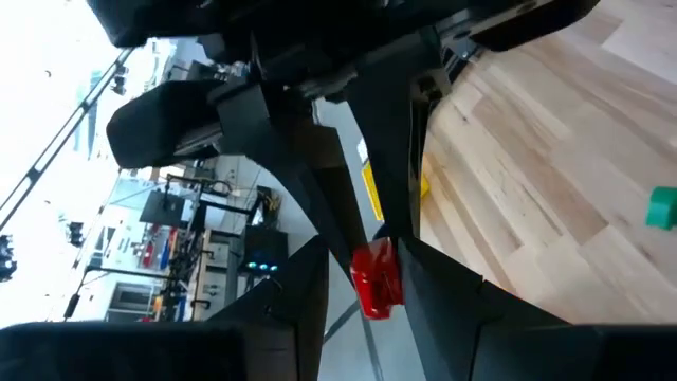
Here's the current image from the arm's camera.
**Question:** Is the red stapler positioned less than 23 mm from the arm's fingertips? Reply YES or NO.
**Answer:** YES

